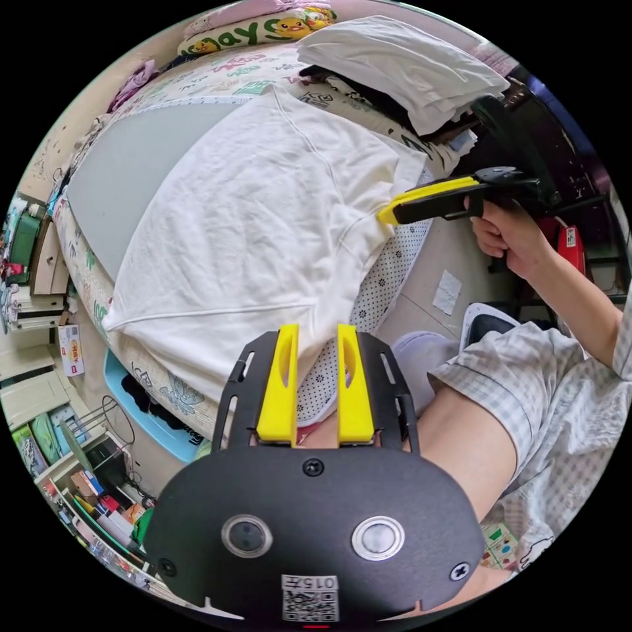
how far away is pixel (214, 180) from pixel (318, 299)
[A] 24.3 cm [B] 16.3 cm
Answer:
[A]
how far away is pixel (214, 255) from pixel (274, 468)
[A] 25.4 cm [B] 43.0 cm [C] 15.0 cm
Answer:
[A]
how far away is pixel (245, 318) from pixel (185, 288)
[A] 6.5 cm [B] 4.0 cm [C] 10.5 cm [D] 17.2 cm
Answer:
[C]
Can you tell how far pixel (185, 288) is from the camera?
[A] 22.0 cm [B] 31.7 cm
Answer:
[A]
From this vantage point, how far off is pixel (274, 468)?
[A] 2.6 cm [B] 4.5 cm
Answer:
[B]
please estimate depth for pixel (214, 255)
[A] 38.1 cm [B] 21.8 cm
Answer:
[B]
Estimate how far from the lens pixel (318, 299) is.
[A] 23.4 cm [B] 14.3 cm [C] 5.3 cm [D] 8.7 cm
Answer:
[A]
